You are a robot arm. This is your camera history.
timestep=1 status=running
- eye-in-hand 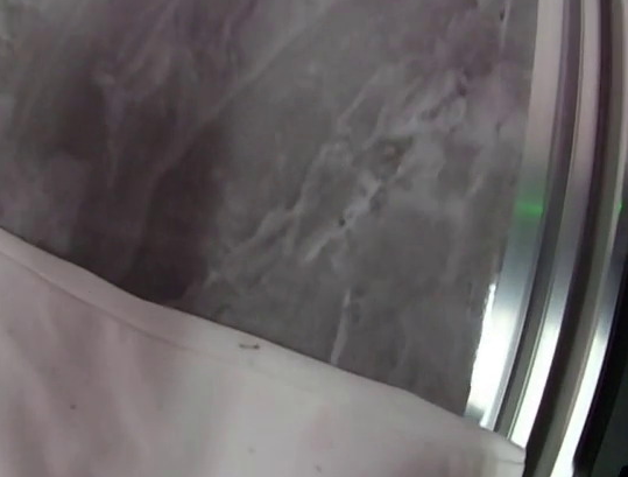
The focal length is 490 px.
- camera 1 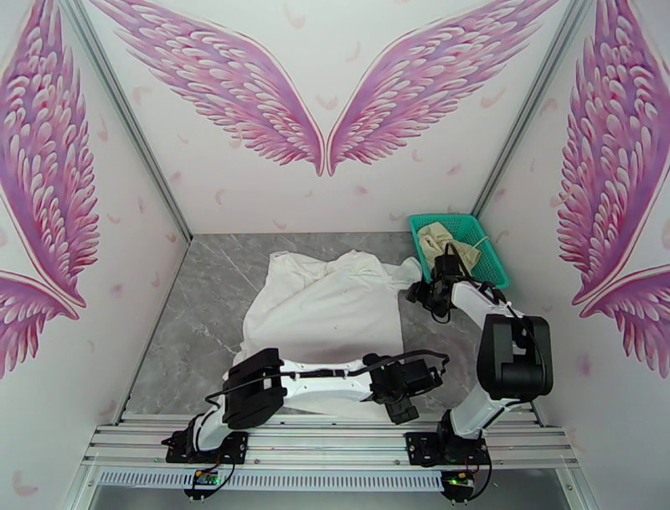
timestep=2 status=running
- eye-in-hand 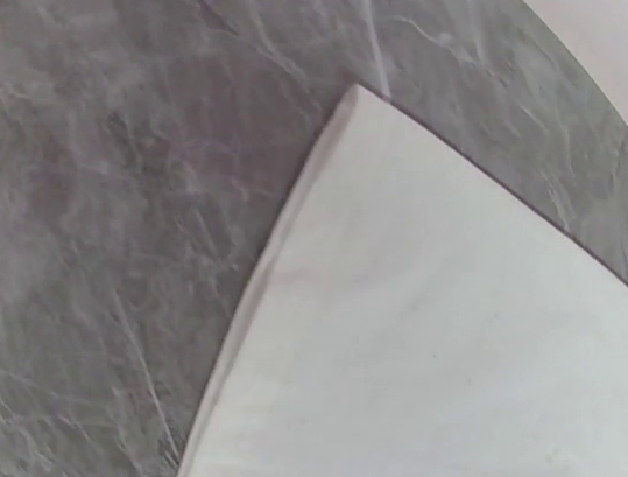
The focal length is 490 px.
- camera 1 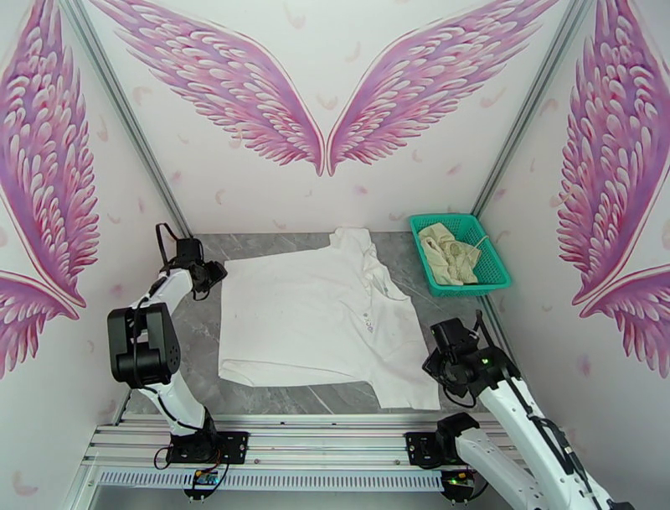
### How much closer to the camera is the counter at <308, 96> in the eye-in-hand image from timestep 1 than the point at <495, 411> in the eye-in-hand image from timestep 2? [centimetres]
8.2

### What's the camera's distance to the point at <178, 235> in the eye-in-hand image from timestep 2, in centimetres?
17.8

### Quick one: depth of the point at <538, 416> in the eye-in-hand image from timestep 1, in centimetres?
13.4

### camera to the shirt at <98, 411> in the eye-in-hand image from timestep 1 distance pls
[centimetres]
13.7

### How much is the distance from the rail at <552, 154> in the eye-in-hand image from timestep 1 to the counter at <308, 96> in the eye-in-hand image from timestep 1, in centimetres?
7.7

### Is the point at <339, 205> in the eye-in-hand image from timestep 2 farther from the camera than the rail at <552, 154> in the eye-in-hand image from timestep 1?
Yes.

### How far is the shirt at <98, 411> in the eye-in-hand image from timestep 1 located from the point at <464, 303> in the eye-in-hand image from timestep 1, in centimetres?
11.6

